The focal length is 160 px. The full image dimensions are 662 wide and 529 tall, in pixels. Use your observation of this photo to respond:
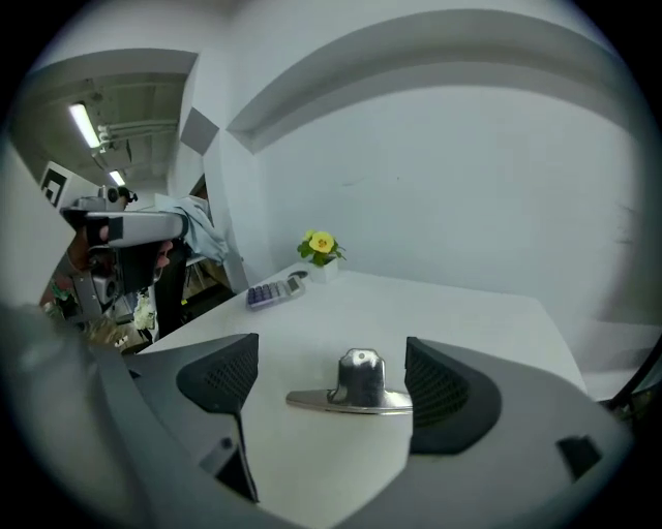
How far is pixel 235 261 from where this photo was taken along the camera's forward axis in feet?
2.72

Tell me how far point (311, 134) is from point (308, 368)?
2.355 feet

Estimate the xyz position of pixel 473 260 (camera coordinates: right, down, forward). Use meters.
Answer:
(0.417, -0.003, 0.374)

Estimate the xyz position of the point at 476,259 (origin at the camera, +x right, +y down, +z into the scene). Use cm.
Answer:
(42.3, -0.6, 36.7)

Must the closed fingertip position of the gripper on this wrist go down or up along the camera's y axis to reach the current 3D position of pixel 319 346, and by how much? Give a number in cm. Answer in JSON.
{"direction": "down", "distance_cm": 9.3}

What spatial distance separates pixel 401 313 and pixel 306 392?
0.766 ft

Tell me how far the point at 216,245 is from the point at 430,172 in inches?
28.93

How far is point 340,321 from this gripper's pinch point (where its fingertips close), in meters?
0.21

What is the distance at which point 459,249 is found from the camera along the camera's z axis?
0.39 metres

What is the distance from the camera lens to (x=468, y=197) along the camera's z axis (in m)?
0.33

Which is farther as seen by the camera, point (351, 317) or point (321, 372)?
point (351, 317)

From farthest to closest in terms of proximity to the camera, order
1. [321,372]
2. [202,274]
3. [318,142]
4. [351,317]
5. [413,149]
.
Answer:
[202,274]
[318,142]
[413,149]
[351,317]
[321,372]

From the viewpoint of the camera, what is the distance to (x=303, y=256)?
399 mm

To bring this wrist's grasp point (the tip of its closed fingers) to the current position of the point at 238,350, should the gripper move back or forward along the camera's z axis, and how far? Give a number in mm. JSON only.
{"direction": "back", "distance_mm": 46}

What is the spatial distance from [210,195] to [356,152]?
2.978ft

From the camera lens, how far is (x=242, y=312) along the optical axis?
1.108 feet

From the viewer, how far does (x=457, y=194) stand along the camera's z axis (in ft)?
1.12

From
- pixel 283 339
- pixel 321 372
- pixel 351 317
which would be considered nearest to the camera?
pixel 321 372

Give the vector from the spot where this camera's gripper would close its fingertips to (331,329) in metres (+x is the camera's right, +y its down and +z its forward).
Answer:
(0.004, 0.076, 0.178)

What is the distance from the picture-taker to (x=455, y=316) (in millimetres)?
269

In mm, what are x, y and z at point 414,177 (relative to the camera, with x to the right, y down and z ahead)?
(235, -246, 391)

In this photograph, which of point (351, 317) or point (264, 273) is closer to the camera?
point (351, 317)

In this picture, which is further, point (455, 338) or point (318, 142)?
point (318, 142)

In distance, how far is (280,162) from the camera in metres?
0.63

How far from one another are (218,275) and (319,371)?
2290 millimetres

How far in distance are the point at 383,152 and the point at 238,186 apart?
698 mm

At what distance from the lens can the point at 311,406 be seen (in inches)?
5.70
